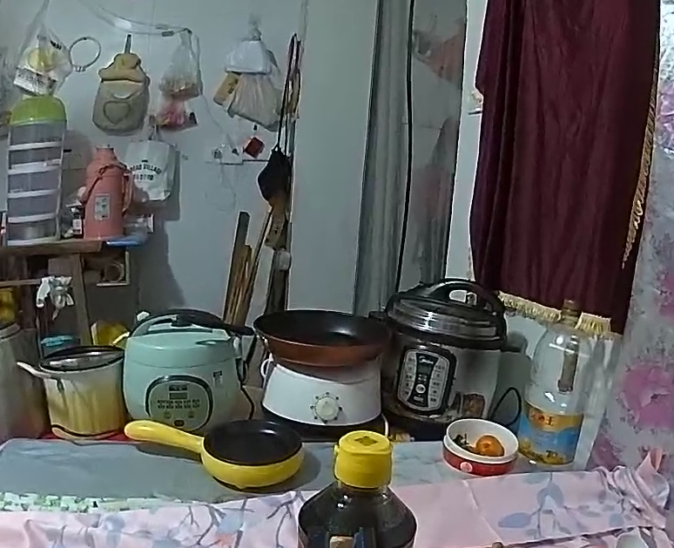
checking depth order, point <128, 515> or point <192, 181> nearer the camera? In the depth comparison of point <128, 515> and point <192, 181>, the closer one is point <128, 515>.
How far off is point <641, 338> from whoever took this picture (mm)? From where the picture was taken, point <641, 338> is about 718 mm away.
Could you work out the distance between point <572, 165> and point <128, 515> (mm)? Point <572, 165> and point <128, 515> sit about 928 mm from each other.
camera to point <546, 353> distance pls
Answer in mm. The depth of point <546, 353> is 878 mm.
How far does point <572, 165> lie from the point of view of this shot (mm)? Point <572, 165> appears at a camera distance of 929 mm.
